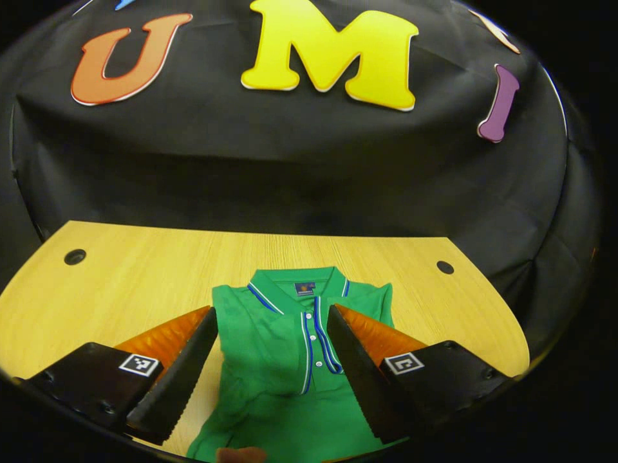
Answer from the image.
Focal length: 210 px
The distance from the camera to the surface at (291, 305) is 25.4 centimetres.
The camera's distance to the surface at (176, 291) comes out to 23.1 centimetres.
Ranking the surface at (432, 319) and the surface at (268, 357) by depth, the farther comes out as the surface at (432, 319).
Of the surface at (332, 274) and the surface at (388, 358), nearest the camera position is the surface at (388, 358).
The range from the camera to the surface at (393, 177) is 40.7 centimetres.
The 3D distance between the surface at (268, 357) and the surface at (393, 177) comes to 42.9 centimetres.
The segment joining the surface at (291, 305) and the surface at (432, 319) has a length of 22.3 centimetres.
